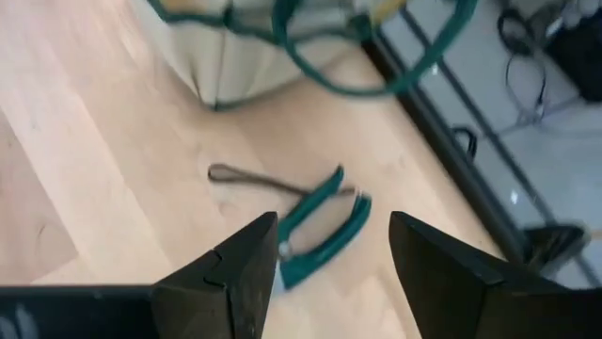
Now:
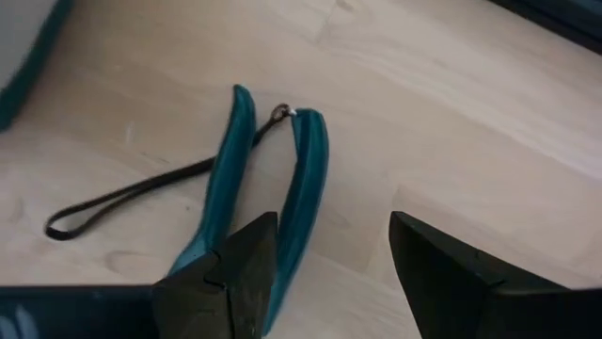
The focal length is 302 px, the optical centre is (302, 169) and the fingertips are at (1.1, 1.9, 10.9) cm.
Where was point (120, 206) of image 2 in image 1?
[245, 181]
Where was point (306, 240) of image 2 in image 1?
[325, 261]
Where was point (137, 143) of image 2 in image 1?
[273, 158]
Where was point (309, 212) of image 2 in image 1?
[338, 246]
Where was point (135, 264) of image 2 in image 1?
[235, 214]
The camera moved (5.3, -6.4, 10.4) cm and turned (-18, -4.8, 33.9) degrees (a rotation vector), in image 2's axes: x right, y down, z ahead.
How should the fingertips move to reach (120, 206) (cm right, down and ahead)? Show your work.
Same point in image 1: (245, 181)
Lens distortion: small
Without the rotation = (245, 181) rotated by (18, 4.8, -33.9) degrees = (258, 113)
Shift in x = 258 - 120 = 138 px
Pixels from centre = 258 - 302 = -44 px
Depth = (focal length * move right - pixels from centre * move ahead) / shift = (302 * 5.3 - (-44) * 10.4) / 138 = (1600.6 - (-457.6)) / 138 = 2058.2 / 138 = 14.9 cm
Right of the camera = (x - centre x) * depth / focal length = (120 - 302) * 14.9 / 302 = -9.0 cm
Down from the camera = (y - centre y) * depth / focal length = (206 - 169) * 14.9 / 302 = 1.8 cm
Offset = (right, down, depth) - fingertips = (-9.0, 1.8, 14.9) - (1.1, 1.9, 10.9) = (-10.1, -0.1, 4.0) cm
Would closing now pinch that exact spot? no
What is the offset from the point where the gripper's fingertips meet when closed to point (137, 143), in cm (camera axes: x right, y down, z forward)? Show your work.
Same point in image 1: (273, 158)
Lens distortion: small
Without the rotation = (273, 158) rotated by (18, 4.8, -33.9) degrees = (267, 77)
Shift in x = 267 - 137 = 130 px
Pixels from centre = 267 - 302 = -35 px
Depth = (focal length * move right - pixels from centre * move ahead) / shift = (302 * 5.3 - (-35) * 10.4) / 130 = (1600.6 - (-364)) / 130 = 1964.6 / 130 = 15.1 cm
Right of the camera = (x - centre x) * depth / focal length = (137 - 302) * 15.1 / 302 = -8.2 cm
Down from the camera = (y - centre y) * depth / focal length = (143 - 169) * 15.1 / 302 = -1.3 cm
Offset = (right, down, depth) - fingertips = (-8.2, -1.3, 15.1) - (1.1, 1.9, 10.9) = (-9.3, -3.2, 4.2) cm
Would closing now pinch that exact spot? no
